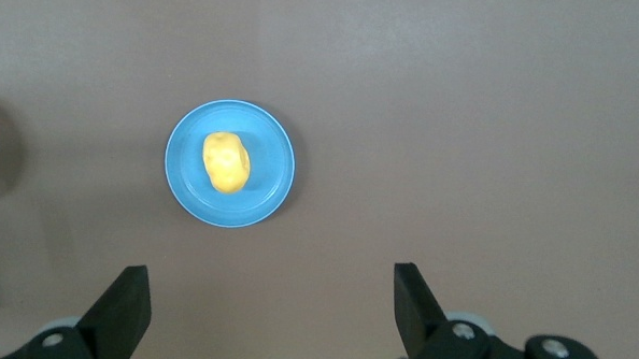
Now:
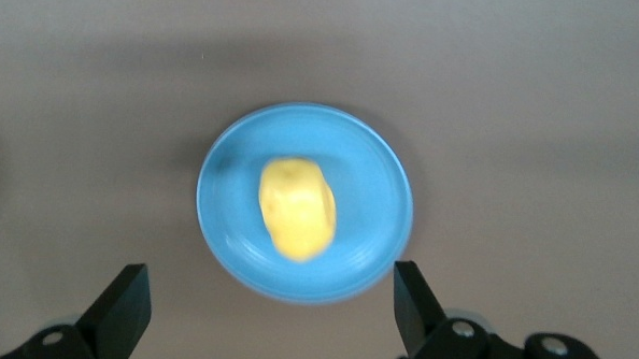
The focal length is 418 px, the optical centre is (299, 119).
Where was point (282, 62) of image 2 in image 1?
[216, 77]
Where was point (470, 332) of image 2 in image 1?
on the gripper
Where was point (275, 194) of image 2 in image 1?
[211, 150]
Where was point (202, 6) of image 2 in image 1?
[170, 46]
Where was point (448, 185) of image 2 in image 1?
[317, 148]
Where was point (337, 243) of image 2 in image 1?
[253, 188]
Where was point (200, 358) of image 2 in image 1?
[165, 283]
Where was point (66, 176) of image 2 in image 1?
[78, 155]
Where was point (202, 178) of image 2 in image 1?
[168, 149]
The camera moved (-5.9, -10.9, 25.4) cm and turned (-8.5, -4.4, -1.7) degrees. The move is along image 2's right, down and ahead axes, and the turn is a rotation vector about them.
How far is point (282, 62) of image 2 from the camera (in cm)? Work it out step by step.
Same point in image 1: (216, 77)
Lens distortion: small
With the camera's turn undone = (216, 77) rotated by (8.5, 4.4, 1.7) degrees = (249, 12)
Shift in y = 12 - 62 = -50 px
Pixels from centre = 12 - 119 = -107 px
Depth = (focal length × move down - pixels from centre × move ahead) / shift = (418 × (-10.9) - (-107) × 25.4) / (-50) = (-4556.2 - (-2717.8)) / (-50) = -1838.4 / (-50) = 36.8 cm
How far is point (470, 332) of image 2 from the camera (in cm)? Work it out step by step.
Same point in image 1: it moves with the camera, so can't triangulate
Depth by eye ≈ 10.2 cm
